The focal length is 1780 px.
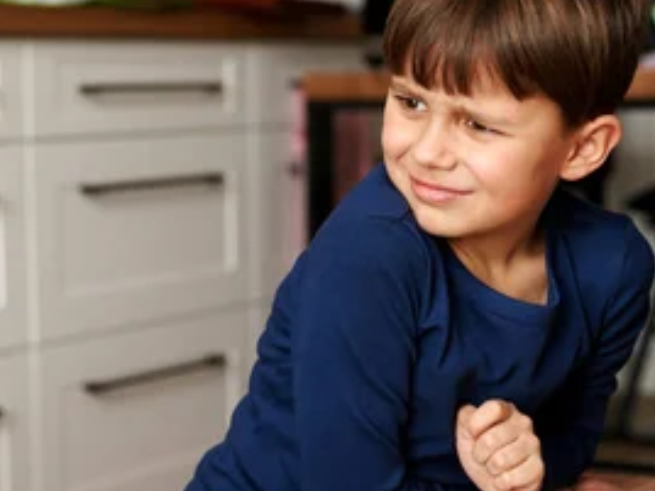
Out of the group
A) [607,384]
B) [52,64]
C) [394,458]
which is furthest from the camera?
[52,64]

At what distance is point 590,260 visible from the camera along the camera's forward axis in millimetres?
1717

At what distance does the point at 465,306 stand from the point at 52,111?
6.84ft

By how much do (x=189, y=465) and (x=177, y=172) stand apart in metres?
0.67

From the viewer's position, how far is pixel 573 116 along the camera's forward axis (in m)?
1.66

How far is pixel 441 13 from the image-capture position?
156cm

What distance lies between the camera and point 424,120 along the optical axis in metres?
1.60

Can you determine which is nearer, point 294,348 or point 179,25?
point 294,348

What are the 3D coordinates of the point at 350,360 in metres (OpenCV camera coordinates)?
(0.02, 0.09, 1.47)

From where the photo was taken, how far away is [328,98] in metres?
4.08

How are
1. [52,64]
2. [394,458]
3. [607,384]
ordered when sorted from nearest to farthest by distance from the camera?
1. [394,458]
2. [607,384]
3. [52,64]

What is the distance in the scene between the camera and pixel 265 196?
4197 millimetres

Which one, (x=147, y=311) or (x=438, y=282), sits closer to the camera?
(x=438, y=282)

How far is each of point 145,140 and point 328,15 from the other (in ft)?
2.40

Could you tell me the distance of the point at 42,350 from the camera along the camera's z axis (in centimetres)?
354

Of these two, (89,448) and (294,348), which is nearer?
(294,348)

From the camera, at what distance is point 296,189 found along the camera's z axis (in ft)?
14.1

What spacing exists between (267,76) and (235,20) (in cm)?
21

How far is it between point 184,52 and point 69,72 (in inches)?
15.9

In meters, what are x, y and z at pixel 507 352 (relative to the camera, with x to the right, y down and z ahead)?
(0.16, 0.10, 1.58)

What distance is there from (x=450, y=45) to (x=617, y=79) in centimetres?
22

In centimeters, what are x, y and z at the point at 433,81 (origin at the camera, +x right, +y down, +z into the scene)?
(9, -14, 157)

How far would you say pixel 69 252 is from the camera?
11.8ft
